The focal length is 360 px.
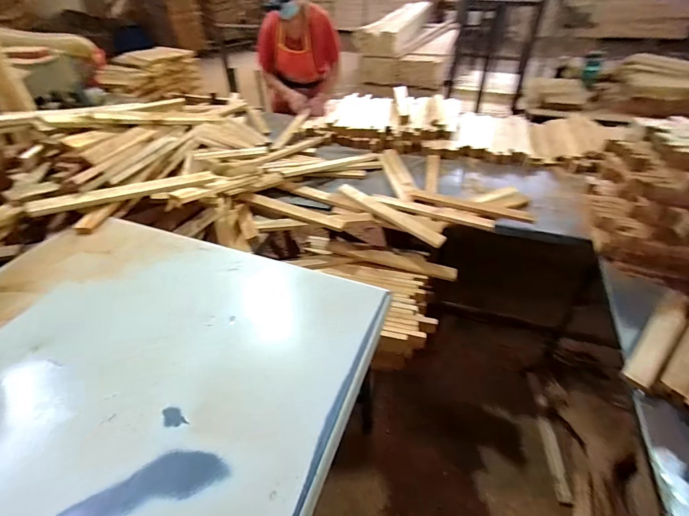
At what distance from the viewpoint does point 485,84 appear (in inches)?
90.83

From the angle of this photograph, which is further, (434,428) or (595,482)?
(434,428)

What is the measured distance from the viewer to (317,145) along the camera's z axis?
1851 mm

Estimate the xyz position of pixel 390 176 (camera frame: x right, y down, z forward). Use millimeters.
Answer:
(215, -379, 1648)

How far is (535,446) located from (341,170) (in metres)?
1.40

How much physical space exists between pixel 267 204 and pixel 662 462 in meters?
1.36

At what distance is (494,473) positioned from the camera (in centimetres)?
132.4

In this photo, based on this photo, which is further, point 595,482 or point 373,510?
point 373,510

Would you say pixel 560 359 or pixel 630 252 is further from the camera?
pixel 560 359

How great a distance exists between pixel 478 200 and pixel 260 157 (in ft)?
3.27

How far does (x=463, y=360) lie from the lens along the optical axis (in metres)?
1.86

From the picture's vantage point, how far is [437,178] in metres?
1.59

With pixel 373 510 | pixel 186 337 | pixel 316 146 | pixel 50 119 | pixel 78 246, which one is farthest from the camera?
pixel 316 146

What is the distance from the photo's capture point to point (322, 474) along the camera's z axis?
0.53 m

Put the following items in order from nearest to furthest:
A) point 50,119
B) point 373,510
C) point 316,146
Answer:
point 50,119, point 373,510, point 316,146

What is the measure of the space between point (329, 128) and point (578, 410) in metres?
1.77

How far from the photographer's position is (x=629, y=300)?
1.15 metres

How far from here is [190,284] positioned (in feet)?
2.58

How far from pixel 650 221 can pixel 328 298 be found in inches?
43.68

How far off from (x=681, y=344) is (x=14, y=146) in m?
2.07

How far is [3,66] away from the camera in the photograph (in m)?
1.46

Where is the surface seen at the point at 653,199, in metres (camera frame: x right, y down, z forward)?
(0.931, -0.176, 1.074)

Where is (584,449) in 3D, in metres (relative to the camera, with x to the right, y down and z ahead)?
(0.906, 0.721, 1.343)
